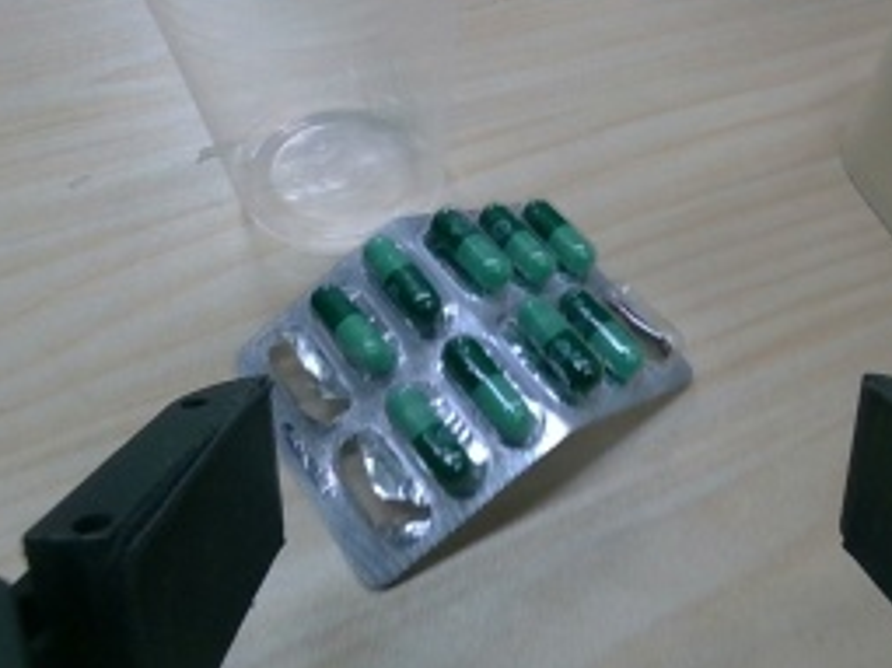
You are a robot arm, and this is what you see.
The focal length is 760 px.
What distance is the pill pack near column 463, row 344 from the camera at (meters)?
0.139 meters.
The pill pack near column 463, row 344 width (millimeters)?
75 millimeters.
